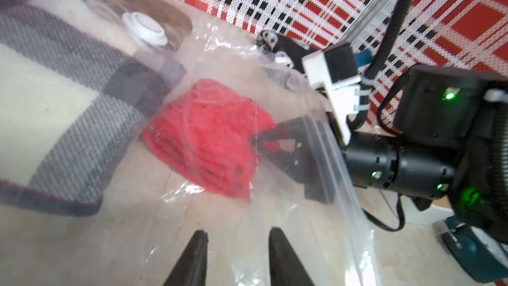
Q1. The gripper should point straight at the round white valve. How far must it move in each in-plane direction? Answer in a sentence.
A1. Translate 10.6 cm to the left and 7.0 cm up.

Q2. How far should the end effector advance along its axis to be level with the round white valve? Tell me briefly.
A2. About 19.8 cm along the axis.

